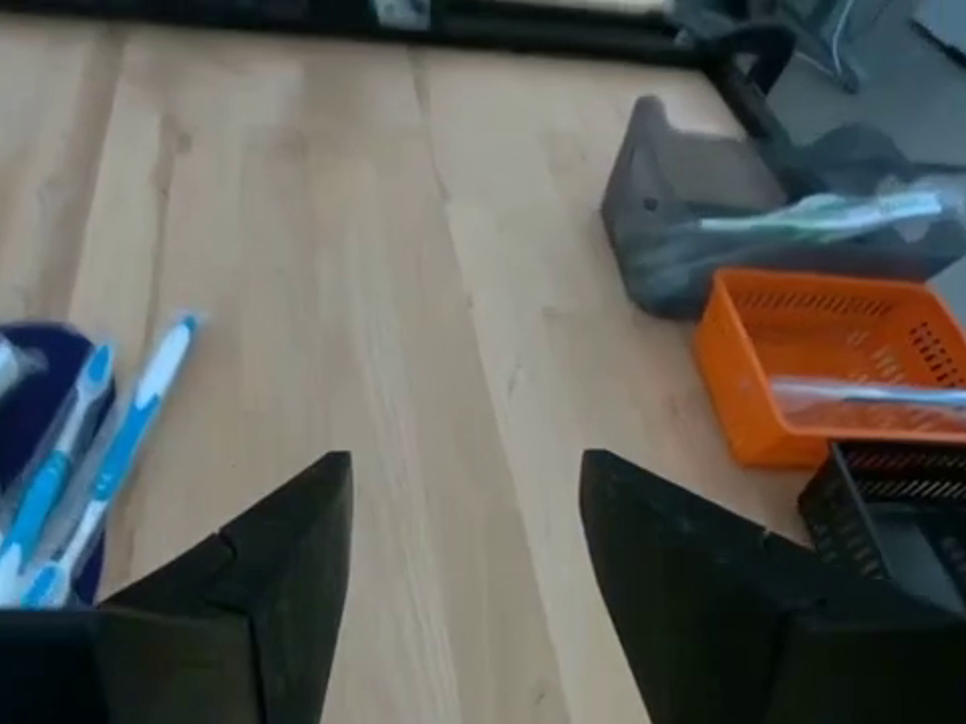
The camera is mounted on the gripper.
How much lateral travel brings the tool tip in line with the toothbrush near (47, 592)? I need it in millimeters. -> 150 to the left
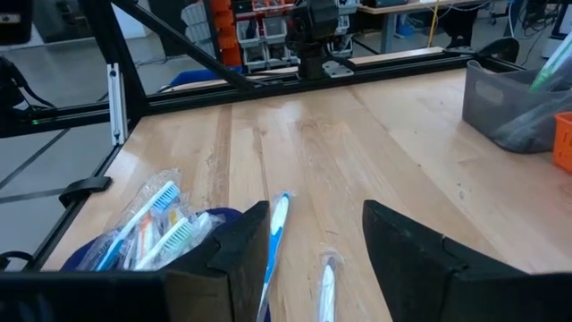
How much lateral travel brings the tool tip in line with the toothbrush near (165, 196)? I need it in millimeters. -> 124 to the left
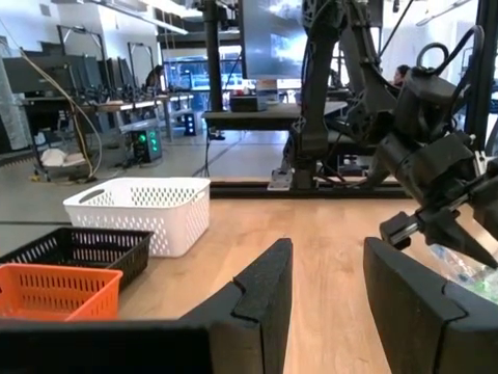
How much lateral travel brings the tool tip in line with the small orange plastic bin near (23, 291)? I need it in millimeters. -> 327 to the left
